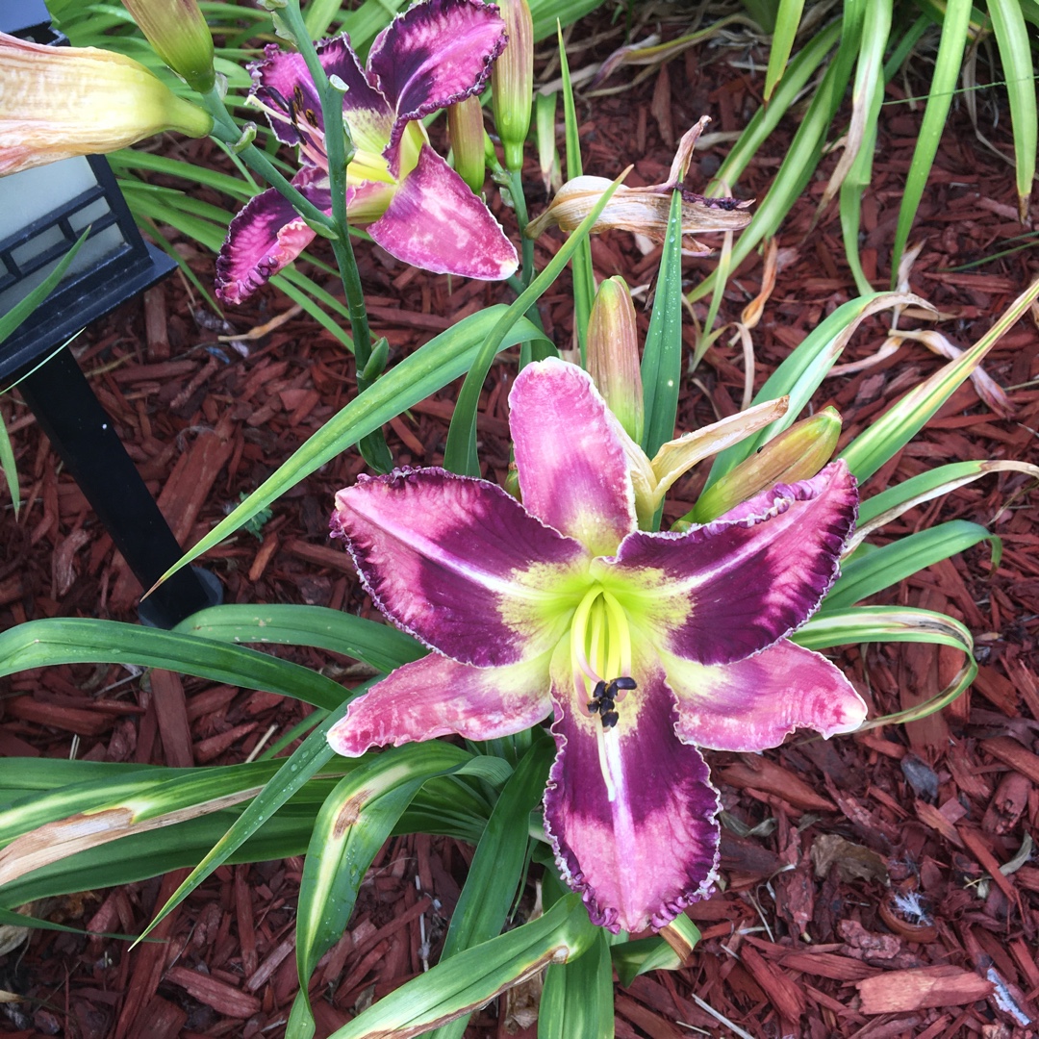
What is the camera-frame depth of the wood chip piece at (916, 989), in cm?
45.6
